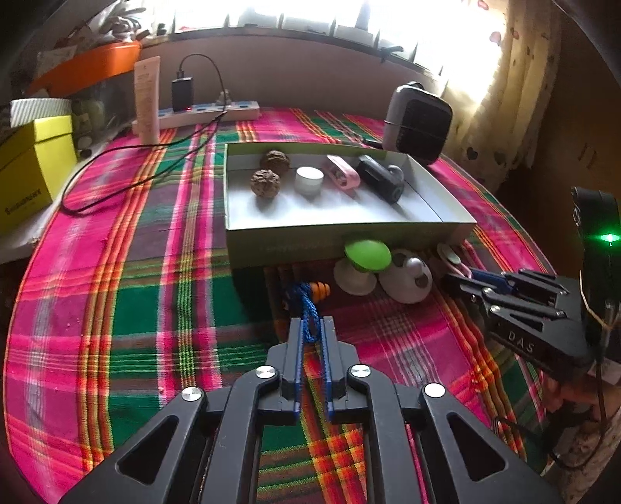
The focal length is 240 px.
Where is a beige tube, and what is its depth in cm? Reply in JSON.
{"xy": [143, 113], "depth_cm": 23.4}
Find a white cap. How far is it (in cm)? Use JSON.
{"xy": [309, 179], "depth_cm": 22.3}
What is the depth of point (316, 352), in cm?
13.6
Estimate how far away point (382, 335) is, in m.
0.150
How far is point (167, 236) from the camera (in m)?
0.173
